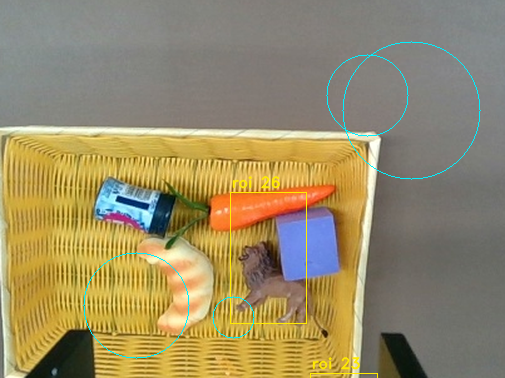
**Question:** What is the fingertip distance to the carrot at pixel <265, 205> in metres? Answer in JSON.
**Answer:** {"result_m": 0.367}

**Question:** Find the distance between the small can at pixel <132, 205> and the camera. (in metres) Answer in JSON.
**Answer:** {"result_m": 0.510}

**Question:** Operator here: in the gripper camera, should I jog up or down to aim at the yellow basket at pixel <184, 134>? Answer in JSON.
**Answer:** {"result": "up"}

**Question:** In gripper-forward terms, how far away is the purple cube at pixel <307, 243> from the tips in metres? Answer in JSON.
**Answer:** {"result_m": 0.337}

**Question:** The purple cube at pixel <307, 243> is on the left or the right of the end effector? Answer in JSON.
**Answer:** {"result": "right"}

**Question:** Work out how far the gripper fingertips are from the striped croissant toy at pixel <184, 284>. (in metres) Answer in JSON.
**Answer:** {"result_m": 0.385}

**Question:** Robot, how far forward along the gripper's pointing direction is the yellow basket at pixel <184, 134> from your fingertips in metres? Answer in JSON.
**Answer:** {"result_m": 0.322}

